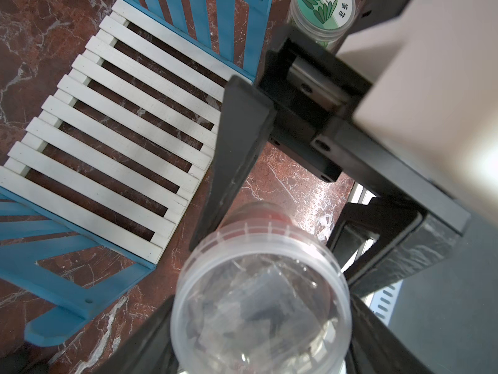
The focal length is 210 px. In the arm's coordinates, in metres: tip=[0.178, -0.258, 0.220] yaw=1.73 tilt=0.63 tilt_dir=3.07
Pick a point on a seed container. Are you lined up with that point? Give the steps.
Seed container: at (262, 310)
Spot straight below the gripper: (261, 304)
Gap right in the picture ≈ -0.003 m
Gap up in the picture ≈ 0.002 m
Picture right, in the arm's axes = (cos(yaw), sin(yaw)) = (cos(1.73), sin(1.73)) = (-0.159, 0.987)
Picture up, in the arm's axes = (-sin(yaw), cos(yaw)) = (-0.987, -0.159)
Move = gap right * picture right + gap up * picture up = -0.003 * (-0.159, 0.987) + 0.002 * (-0.987, -0.159) = (-0.001, -0.003) m
Goal = tip + move = (0.178, -0.258) + (-0.001, -0.003) = (0.177, -0.261) m
Distance to move = sqrt((-0.001)^2 + (-0.003)^2) = 0.003 m
Lined up (within 0.02 m)? 0.003 < 0.02, so yes
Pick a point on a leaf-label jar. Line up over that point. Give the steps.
Leaf-label jar: at (321, 16)
Spot straight below the gripper: (261, 304)
Gap right in the picture ≈ 0.095 m
Gap up in the picture ≈ 0.271 m
Picture right, in the arm's axes = (cos(yaw), sin(yaw)) = (cos(1.73), sin(1.73)) = (-0.159, 0.987)
Picture up, in the arm's axes = (-sin(yaw), cos(yaw)) = (-0.987, -0.159)
Move = gap right * picture right + gap up * picture up = 0.095 * (-0.159, 0.987) + 0.271 * (-0.987, -0.159) = (-0.283, 0.051) m
Goal = tip + move = (0.178, -0.258) + (-0.283, 0.051) = (-0.105, -0.207) m
Distance to move = sqrt((-0.283)^2 + 0.051^2) = 0.288 m
Lined up to begin with (within 0.02 m)? 0.288 >= 0.02, so no
